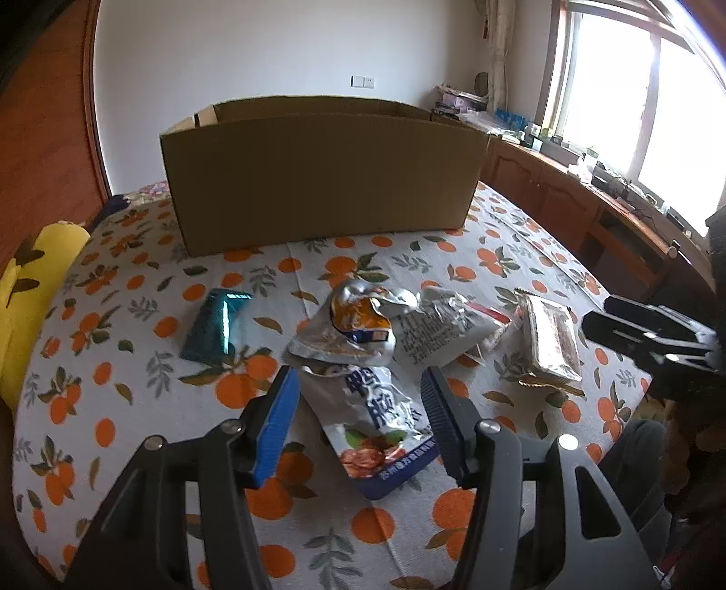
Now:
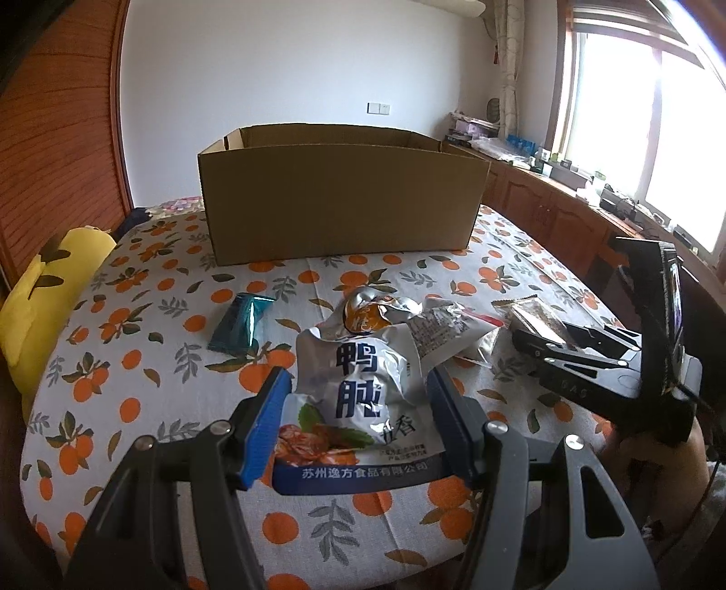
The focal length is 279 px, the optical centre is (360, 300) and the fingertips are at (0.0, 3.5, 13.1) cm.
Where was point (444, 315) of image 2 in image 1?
[446, 310]
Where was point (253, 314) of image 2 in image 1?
[226, 314]
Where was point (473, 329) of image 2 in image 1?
[478, 327]
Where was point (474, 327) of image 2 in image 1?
[479, 324]
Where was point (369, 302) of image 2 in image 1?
[359, 295]
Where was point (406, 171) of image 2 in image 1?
[397, 142]
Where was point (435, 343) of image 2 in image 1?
[436, 343]
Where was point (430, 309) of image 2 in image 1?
[430, 302]
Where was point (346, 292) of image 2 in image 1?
[333, 283]
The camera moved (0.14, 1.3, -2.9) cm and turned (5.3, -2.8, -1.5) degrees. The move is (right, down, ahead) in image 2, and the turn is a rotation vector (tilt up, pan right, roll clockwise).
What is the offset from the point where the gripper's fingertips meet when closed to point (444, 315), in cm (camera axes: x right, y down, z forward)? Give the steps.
Same point in image 1: (446, 310)
Lens distortion: small
With the camera's turn undone = (446, 310) rotated by (-5.3, 2.8, 1.5) degrees = (461, 339)
Shift in y = 339 - 315 = 24 px
Pixels from centre = 339 - 300 = 39 px
Depth = (focal length × move down - pixels from centre × move ahead) / shift = (279 × 1.3 - 39 × (-2.9)) / 24 = (362.7 - (-113.1)) / 24 = 475.8 / 24 = 19.8 cm
Right of the camera ≈ 6.2 cm
Down from the camera ≈ 1.1 cm
Offset = (right, down, depth) - fingertips = (6.2, 1.1, 19.8) - (0.0, 3.5, 13.1) = (6.2, -2.4, 6.7) cm
Between the fingers? no
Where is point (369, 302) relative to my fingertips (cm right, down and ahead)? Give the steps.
Same point in image 1: (359, 295)
Lens distortion: small
With the camera's turn undone = (359, 295) rotated by (-5.3, 2.8, 1.5) degrees = (372, 321)
Shift in y = 321 - 302 = 19 px
Pixels from centre = 321 - 300 = 21 px
Depth = (focal length × move down - pixels from centre × move ahead) / shift = (279 × 1.3 - 21 × (-2.9)) / 19 = (362.7 - (-60.9)) / 19 = 423.6 / 19 = 22.3 cm
Right of the camera = (x - centre x) × depth / focal length = (369 - 360) × 22.3 / 279 = 0.7 cm
Down from the camera = (y - centre y) × depth / focal length = (302 - 300) × 22.3 / 279 = 0.2 cm
Offset = (right, down, depth) - fingertips = (0.7, 0.2, 22.3) - (0.0, 3.5, 13.1) = (0.7, -3.3, 9.2) cm
Between the fingers? no
